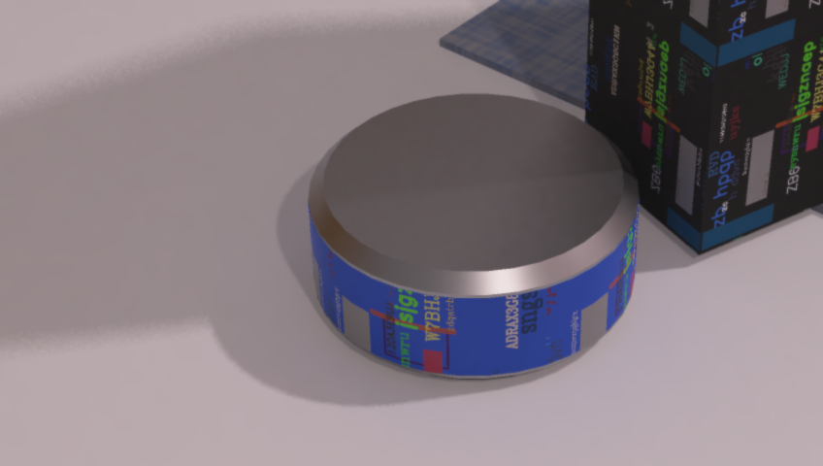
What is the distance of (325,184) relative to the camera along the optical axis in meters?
0.47

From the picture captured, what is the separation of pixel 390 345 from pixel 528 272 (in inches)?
1.62

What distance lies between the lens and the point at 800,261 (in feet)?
1.64

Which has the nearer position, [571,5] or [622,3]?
[622,3]

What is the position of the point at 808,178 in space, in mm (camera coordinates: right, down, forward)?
(108, -15, 505)

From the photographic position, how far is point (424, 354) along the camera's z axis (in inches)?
18.06

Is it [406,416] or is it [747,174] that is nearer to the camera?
[406,416]

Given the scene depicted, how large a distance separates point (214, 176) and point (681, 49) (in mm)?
146

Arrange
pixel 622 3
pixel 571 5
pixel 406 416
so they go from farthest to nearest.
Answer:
pixel 571 5 > pixel 622 3 > pixel 406 416

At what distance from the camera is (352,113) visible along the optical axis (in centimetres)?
56.2

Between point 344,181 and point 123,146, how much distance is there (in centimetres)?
10.3

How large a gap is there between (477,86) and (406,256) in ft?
0.44

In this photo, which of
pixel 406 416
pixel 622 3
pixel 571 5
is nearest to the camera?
pixel 406 416

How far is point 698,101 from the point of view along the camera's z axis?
18.61 inches

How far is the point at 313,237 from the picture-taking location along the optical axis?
0.47 meters

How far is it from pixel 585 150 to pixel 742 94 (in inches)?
1.68

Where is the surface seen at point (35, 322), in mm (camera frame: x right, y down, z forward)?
(-99, 24, 489)

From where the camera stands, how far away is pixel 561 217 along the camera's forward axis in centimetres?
46.1

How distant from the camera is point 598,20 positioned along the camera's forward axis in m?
0.50

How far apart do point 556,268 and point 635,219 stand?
31mm

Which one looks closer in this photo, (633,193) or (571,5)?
(633,193)

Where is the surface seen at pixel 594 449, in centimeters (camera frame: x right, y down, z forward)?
(4.4, 5.2, 44.6)

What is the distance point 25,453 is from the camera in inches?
17.72
